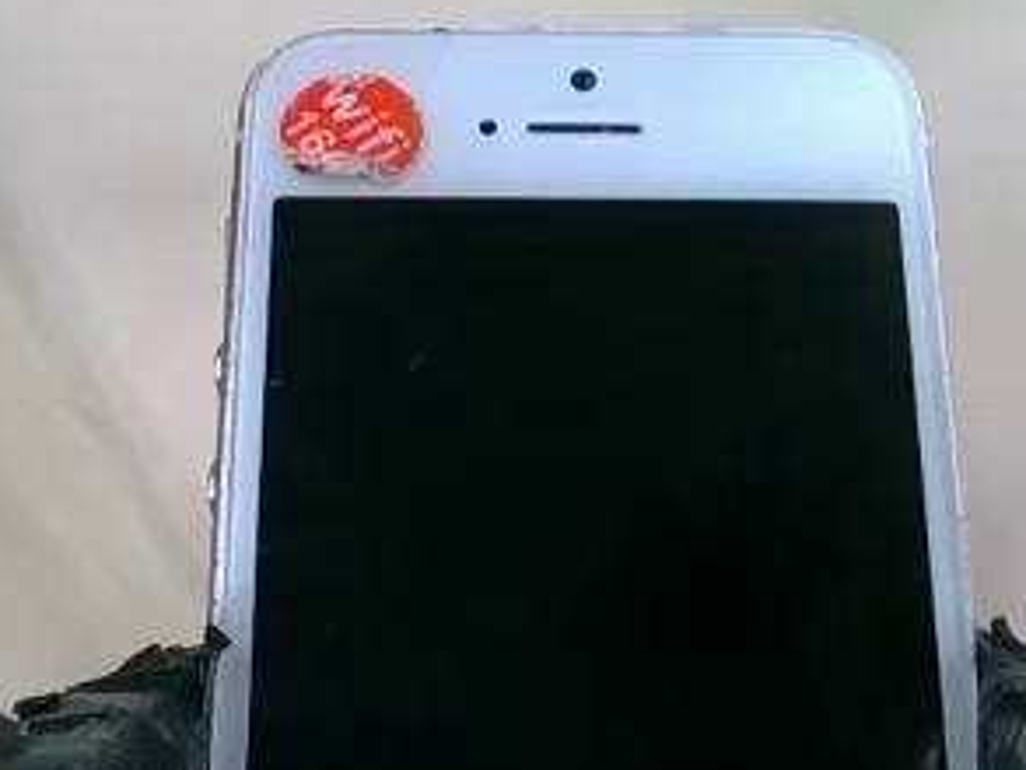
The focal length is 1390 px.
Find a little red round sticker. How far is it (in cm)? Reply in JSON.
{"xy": [351, 124], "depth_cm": 11.9}
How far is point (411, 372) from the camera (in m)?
0.112
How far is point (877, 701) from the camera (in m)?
0.098
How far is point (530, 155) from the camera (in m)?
0.117
